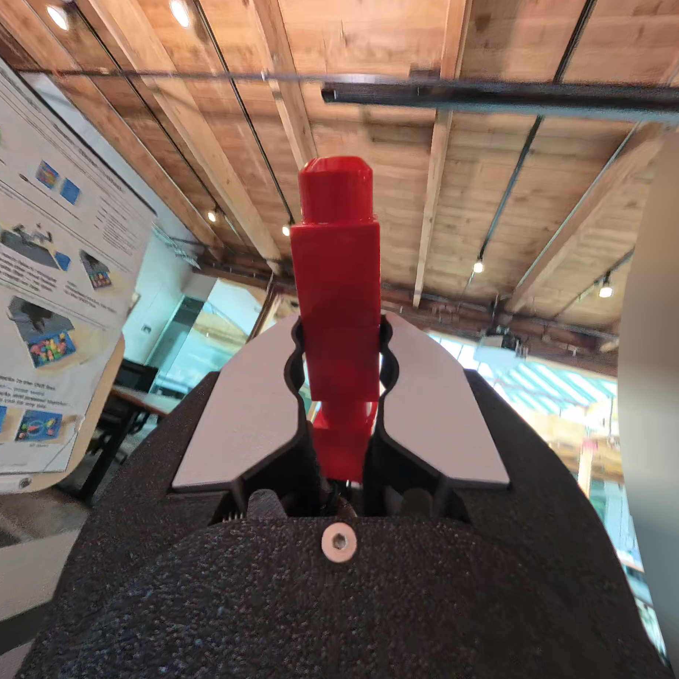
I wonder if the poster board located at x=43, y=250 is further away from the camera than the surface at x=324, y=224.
yes
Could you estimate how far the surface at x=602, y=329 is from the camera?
3.87 m
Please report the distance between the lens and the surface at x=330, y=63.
2.17 m
